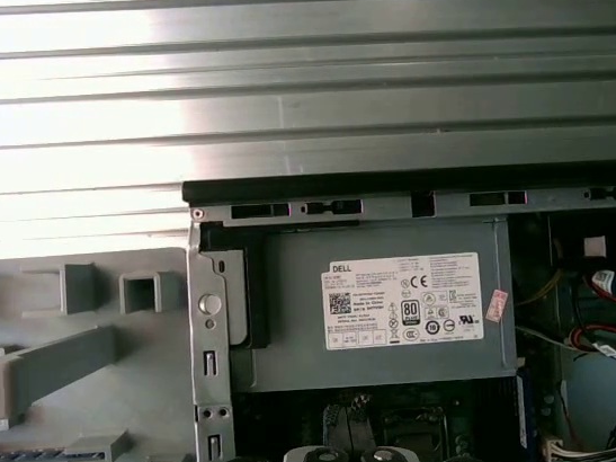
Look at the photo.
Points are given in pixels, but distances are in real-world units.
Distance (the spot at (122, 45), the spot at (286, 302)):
11.8 inches.
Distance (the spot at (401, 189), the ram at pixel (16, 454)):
14.5 inches.
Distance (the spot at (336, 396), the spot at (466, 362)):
6.2 inches.
